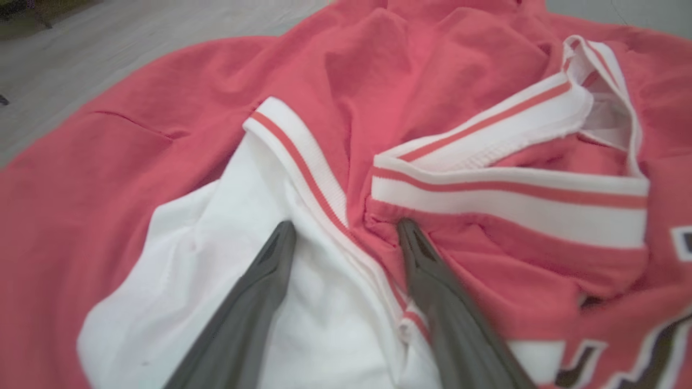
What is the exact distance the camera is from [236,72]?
0.158 m

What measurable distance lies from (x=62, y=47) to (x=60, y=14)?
37.1 cm

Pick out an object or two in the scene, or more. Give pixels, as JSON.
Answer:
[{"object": "garment", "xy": [378, 97]}]

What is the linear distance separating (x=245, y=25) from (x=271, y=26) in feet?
0.321

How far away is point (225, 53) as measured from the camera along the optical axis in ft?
0.525

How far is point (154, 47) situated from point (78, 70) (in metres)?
0.255

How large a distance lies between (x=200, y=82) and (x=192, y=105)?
1.6cm

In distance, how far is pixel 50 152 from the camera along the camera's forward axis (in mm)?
118

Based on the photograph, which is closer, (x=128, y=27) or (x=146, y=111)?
(x=146, y=111)

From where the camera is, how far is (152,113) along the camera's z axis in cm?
14.2

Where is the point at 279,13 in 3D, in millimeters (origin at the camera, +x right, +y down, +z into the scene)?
(-270, -783, 1041)

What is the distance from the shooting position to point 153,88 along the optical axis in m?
0.145

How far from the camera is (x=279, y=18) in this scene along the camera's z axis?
102.0cm

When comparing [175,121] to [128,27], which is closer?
[175,121]

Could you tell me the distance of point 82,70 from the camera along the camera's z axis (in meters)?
0.825

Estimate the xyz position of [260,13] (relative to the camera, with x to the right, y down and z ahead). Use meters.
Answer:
(-0.345, -0.781, 1.038)

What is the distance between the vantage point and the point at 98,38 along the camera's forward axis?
0.940 m
